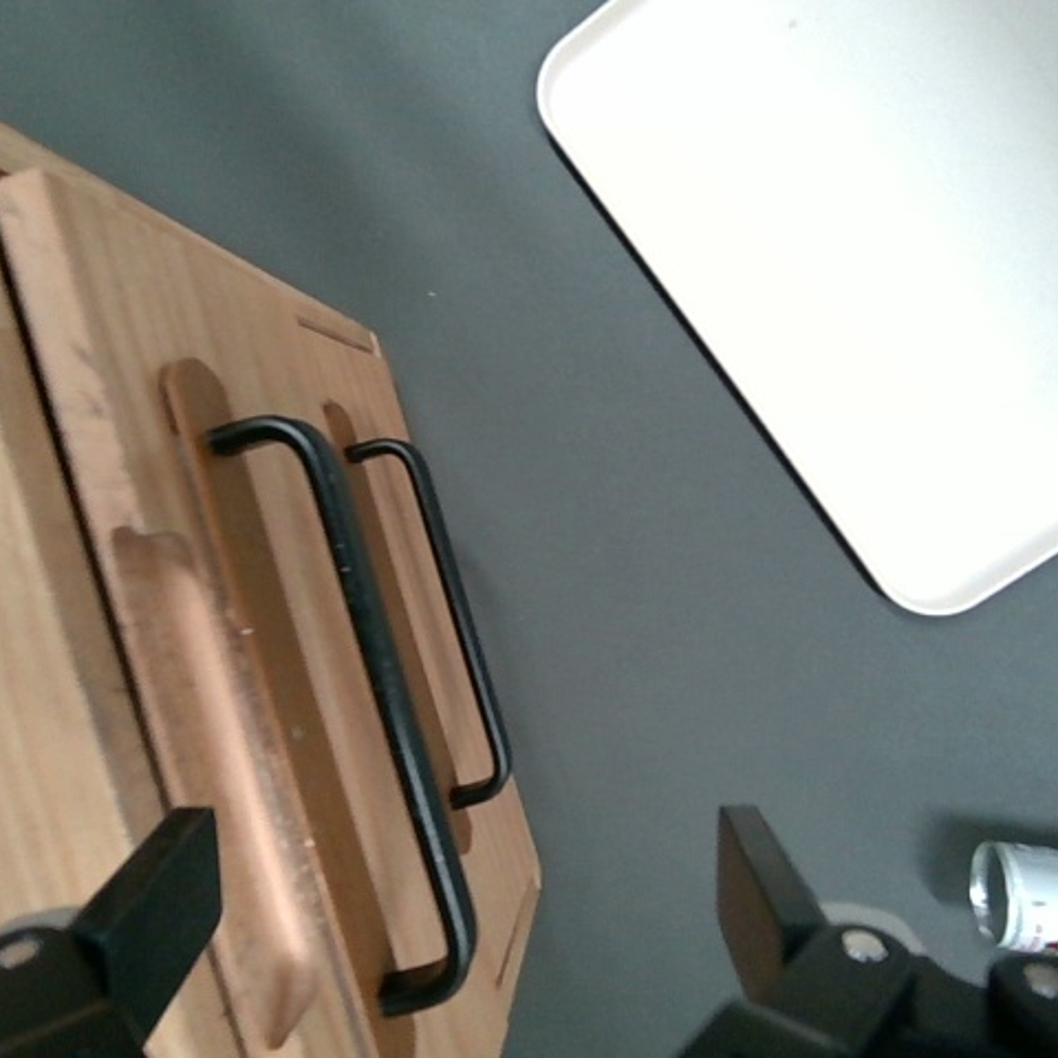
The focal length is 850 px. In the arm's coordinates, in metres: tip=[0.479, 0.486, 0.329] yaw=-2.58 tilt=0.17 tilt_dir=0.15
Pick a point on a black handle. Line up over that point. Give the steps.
Black handle: at (411, 990)
Where the gripper would land: (590, 582)
Offset right in the picture ≈ -0.031 m
Offset up in the picture ≈ -0.076 m
Picture right, in the arm's axes = (cos(yaw), sin(yaw)) = (cos(-2.58), sin(-2.58)) = (-0.846, -0.533)
Picture up, in the arm's axes = (-sin(yaw), cos(yaw)) = (0.533, -0.846)
Move = offset right * picture right + offset up * picture up = -0.031 * (-0.846, -0.533) + (-0.076) * (0.533, -0.846) = (-0.014, 0.081) m
New position = tip + move = (0.479, 0.486) + (-0.014, 0.081) = (0.465, 0.567) m
Length of the move = sqrt((-0.014)^2 + 0.081^2) = 0.082 m
Lined up before the move (within 0.02 m)? 0.082 >= 0.02, so no
